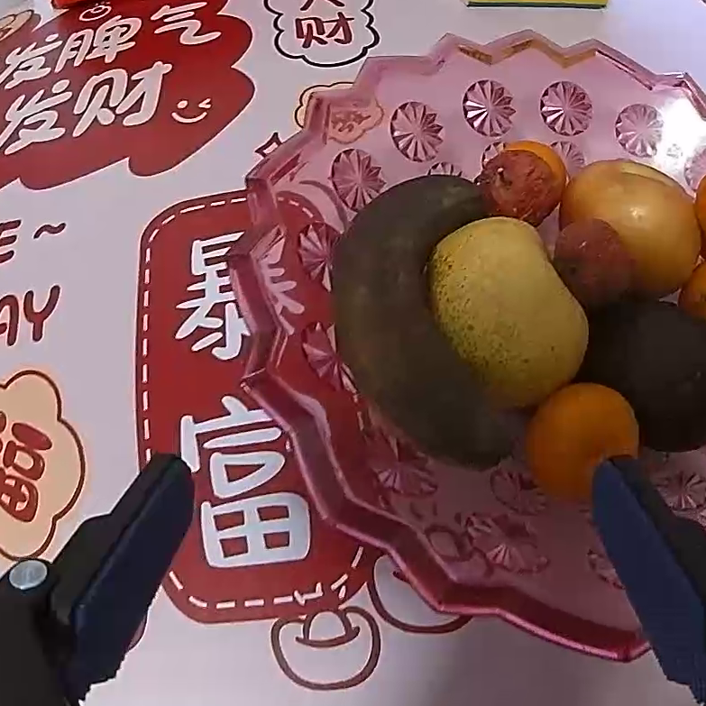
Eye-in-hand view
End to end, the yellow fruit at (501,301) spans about 65 mm.
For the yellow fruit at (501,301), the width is 43 mm.
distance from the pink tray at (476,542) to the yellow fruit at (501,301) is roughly 75 mm
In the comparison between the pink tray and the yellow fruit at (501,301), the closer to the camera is the pink tray.
